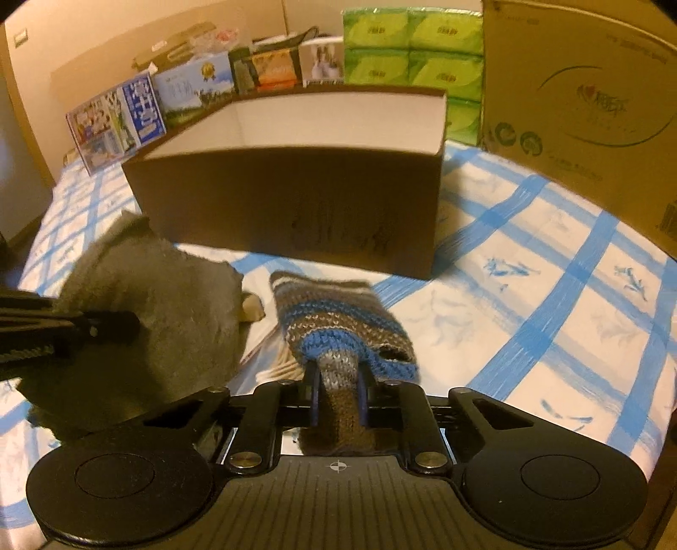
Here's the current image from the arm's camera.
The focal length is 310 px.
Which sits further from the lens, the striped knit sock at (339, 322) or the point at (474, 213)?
the point at (474, 213)
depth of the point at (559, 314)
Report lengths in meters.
0.225 m
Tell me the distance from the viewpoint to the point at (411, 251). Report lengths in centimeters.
25.3 cm
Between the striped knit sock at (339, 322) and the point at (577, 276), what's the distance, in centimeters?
25.8 cm
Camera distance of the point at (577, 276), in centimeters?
25.0 cm
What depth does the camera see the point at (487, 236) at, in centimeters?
30.2 cm
